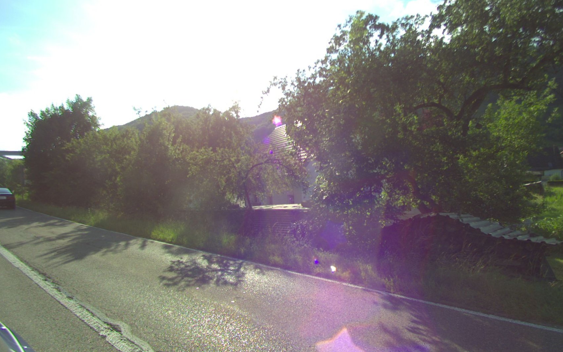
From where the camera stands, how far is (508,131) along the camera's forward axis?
32.1 feet

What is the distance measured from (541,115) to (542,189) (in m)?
2.36

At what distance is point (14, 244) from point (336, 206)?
828 centimetres

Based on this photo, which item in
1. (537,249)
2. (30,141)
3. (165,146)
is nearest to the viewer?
(537,249)

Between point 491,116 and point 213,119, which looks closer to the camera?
point 491,116

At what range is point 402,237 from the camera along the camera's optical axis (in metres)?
7.71

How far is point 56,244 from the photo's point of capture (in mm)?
8504

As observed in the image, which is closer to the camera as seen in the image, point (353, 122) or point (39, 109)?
point (353, 122)

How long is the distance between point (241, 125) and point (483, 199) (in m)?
14.7

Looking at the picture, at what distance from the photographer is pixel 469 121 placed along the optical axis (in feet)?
29.9

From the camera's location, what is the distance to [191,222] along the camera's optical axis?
1297 cm

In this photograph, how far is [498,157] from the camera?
9.49m

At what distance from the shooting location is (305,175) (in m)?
10.5

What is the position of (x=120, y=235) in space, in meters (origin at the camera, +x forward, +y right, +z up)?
(9.88, -4.80, -1.74)

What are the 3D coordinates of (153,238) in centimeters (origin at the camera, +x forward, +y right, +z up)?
(934, -363, -171)

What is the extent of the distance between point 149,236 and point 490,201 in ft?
30.3

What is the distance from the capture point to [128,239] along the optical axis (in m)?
9.17

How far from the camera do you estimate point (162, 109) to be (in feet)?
71.4

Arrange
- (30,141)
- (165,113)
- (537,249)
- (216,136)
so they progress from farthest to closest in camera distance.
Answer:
(30,141)
(165,113)
(216,136)
(537,249)

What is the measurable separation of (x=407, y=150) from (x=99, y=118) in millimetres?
30482

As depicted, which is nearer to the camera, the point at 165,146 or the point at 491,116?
the point at 491,116

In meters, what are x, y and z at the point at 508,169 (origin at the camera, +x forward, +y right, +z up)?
(8.81, 6.04, 0.16)

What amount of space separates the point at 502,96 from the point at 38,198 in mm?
32778
